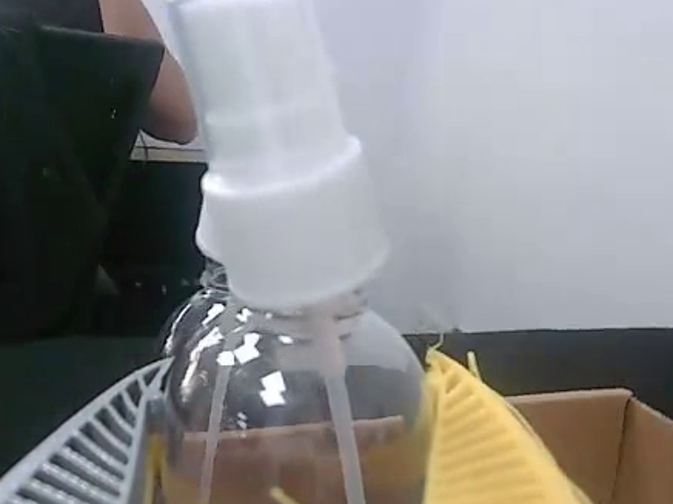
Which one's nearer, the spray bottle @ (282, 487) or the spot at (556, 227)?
The spray bottle @ (282, 487).

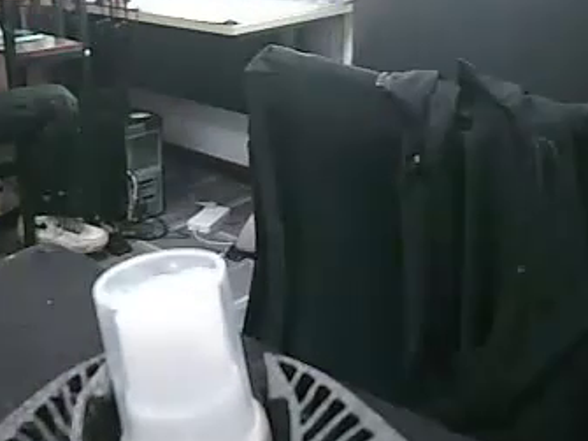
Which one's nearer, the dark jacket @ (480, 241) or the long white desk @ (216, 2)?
The dark jacket.

